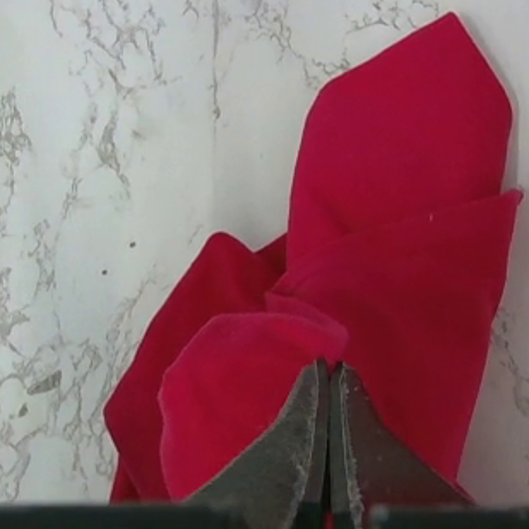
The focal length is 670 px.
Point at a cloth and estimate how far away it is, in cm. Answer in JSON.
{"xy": [382, 278], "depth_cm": 26.3}
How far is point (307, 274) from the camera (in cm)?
26.7
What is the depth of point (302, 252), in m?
0.290
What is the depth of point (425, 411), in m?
0.258
